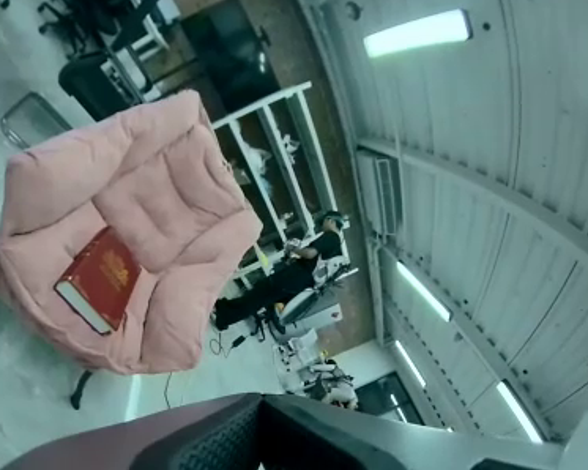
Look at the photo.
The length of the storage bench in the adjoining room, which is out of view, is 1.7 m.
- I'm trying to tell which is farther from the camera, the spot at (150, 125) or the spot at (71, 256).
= spot at (150, 125)
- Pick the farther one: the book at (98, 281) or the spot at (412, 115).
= spot at (412, 115)
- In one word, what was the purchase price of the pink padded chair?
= Unknown
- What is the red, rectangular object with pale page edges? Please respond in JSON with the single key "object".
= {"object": "book"}
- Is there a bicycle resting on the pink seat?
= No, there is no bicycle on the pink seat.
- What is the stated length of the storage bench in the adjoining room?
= It is 1.7 m.
